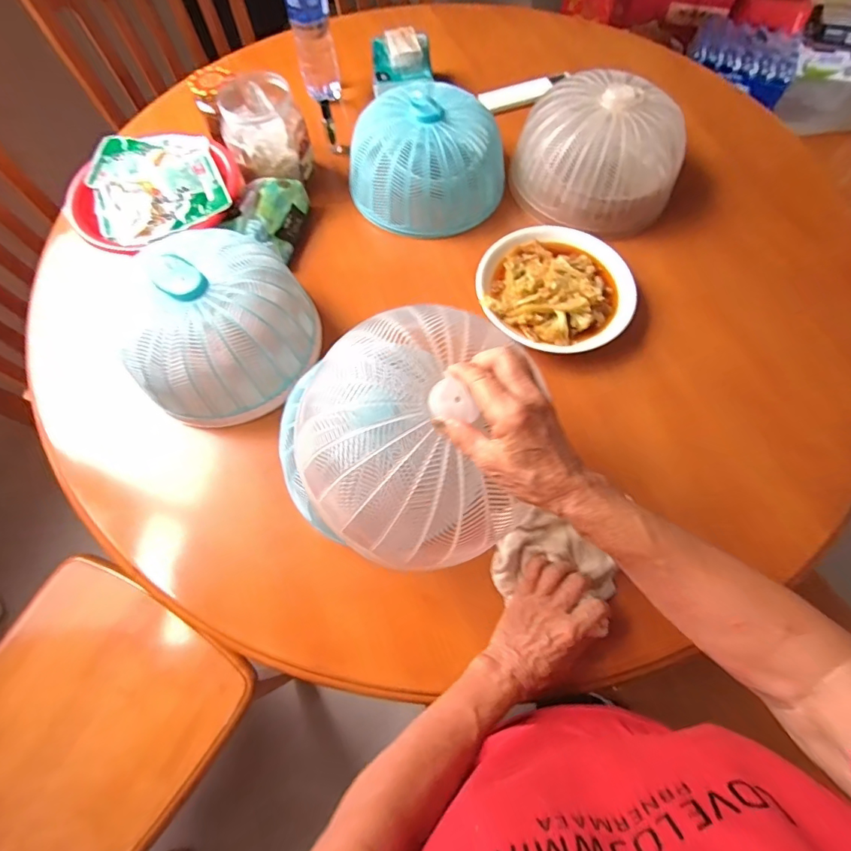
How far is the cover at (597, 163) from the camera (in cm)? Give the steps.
Edges: (512, 154), (685, 154)
Actual size ≈ 25.1 cm
Apparent size = 685 − 512 = 173 px
Focal length ≈ 470 px
Distance = focal length × actual size ÷ apparent size = 470 × 25.1 ÷ 173 = 68.2 cm
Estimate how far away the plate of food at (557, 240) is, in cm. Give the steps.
Edges: (475, 286), (637, 286)
Actual size ≈ 22.0 cm
Apparent size = 637 − 475 = 162 px
Distance = focal length × actual size ÷ apparent size = 470 × 22.0 ÷ 162 = 63.8 cm
